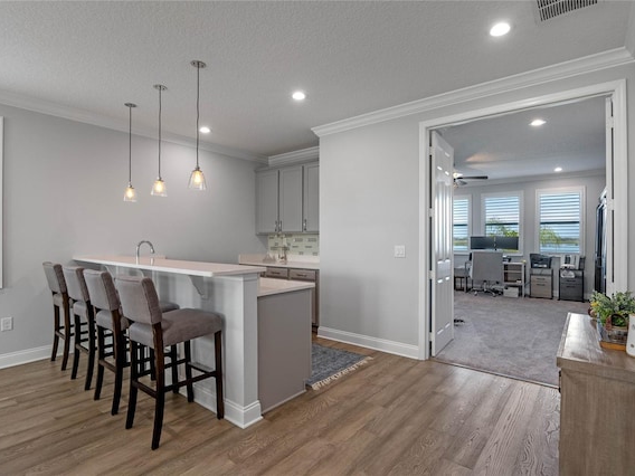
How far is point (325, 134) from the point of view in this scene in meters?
4.40

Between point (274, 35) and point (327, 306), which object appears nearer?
point (274, 35)

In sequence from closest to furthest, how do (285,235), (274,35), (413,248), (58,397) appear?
(274,35)
(58,397)
(413,248)
(285,235)

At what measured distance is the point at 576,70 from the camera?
8.80 ft

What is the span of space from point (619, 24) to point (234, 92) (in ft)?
9.71

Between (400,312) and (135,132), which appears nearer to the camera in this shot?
(400,312)

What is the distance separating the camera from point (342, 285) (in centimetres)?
426

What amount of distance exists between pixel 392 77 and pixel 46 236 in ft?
12.5

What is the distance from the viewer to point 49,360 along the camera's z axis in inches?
144

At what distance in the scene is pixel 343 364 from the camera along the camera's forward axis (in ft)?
11.3

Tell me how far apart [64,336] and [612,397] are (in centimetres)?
417

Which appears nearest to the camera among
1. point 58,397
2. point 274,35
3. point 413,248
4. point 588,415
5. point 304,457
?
point 588,415

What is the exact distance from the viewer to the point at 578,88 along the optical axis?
2697 mm

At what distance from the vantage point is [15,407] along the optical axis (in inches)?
105

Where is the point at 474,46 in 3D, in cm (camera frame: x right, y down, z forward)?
(113, -137, 248)

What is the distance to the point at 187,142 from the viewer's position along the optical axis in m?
4.94

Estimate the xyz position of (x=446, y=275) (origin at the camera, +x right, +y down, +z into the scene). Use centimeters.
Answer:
(150, 44, 403)

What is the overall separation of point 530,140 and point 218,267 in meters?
4.64

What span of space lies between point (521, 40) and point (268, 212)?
4.15 metres

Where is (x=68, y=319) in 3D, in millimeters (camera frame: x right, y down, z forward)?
(-2317, 757, 3352)

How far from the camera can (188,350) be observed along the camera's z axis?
2640 millimetres

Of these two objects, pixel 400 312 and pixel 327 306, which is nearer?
pixel 400 312

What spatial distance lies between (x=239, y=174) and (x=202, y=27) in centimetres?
341
